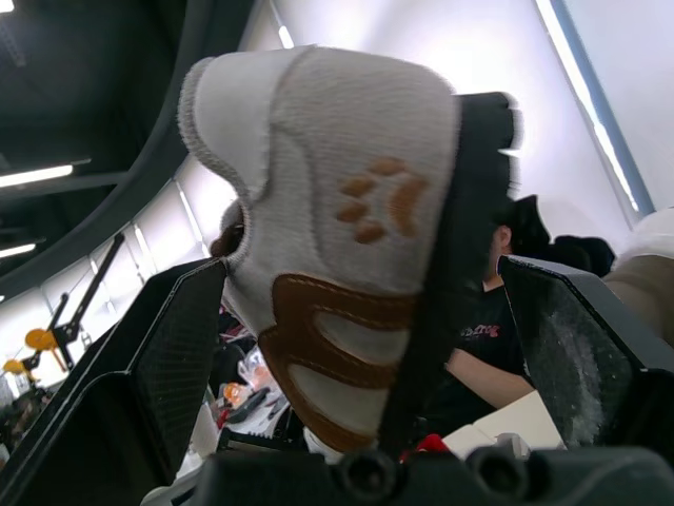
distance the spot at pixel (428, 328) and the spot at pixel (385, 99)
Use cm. 4.8cm
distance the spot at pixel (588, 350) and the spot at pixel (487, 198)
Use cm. 3.2cm
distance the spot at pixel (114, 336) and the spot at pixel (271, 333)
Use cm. 4.5cm
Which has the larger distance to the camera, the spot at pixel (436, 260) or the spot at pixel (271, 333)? the spot at pixel (271, 333)
